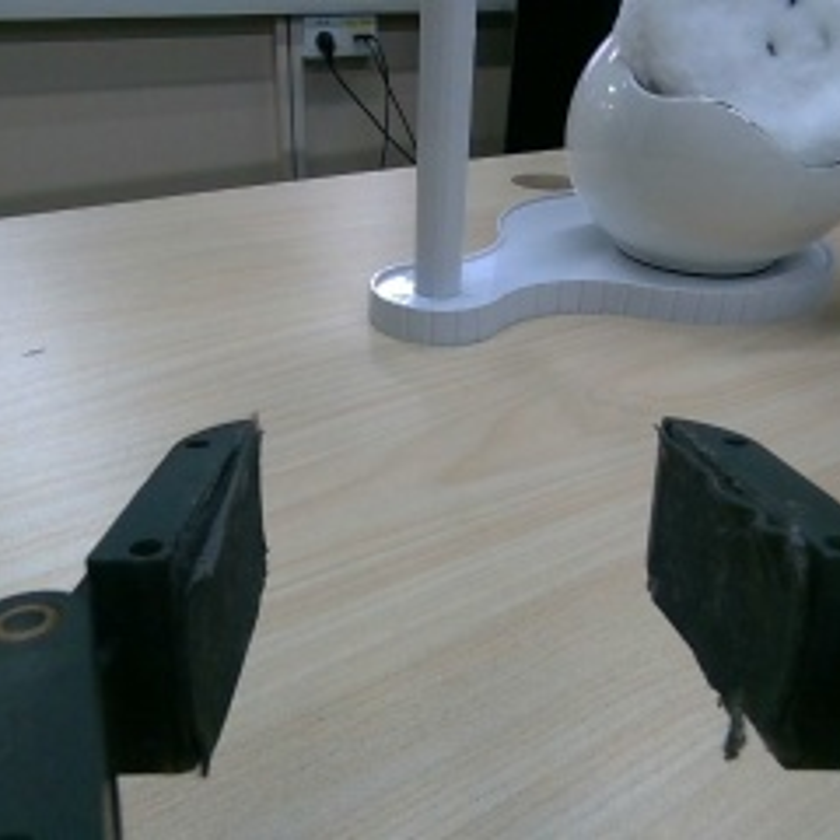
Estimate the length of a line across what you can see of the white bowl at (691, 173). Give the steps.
Actual size ≈ 11.8 cm
Opposite edges: (568, 122), (820, 235)
Apparent size = √((820 - 568)² + (235 - 122)²) = 276 px
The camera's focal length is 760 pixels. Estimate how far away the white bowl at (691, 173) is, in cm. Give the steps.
Depth = focal length × actual size / apparent size = 760 × 11.8 / 276 = 32.5 cm
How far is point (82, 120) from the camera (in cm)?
137.0
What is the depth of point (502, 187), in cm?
52.5
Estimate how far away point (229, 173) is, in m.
1.56
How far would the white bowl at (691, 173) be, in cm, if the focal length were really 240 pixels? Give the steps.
Depth = focal length × actual size / apparent size = 240 × 11.8 / 276 = 10.3 cm
